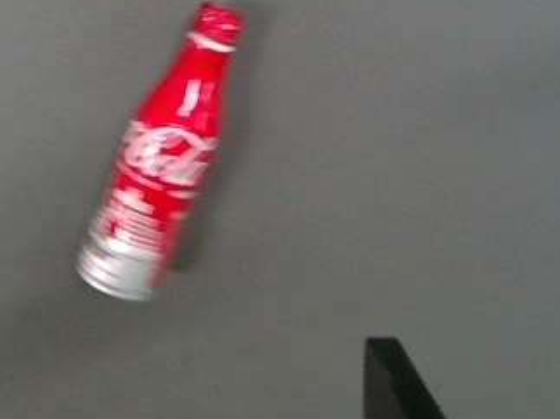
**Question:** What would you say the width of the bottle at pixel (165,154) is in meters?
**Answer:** roughly 0.054 metres

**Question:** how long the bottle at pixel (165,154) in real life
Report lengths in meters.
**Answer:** roughly 0.188 metres

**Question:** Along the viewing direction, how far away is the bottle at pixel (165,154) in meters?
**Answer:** roughly 0.387 metres

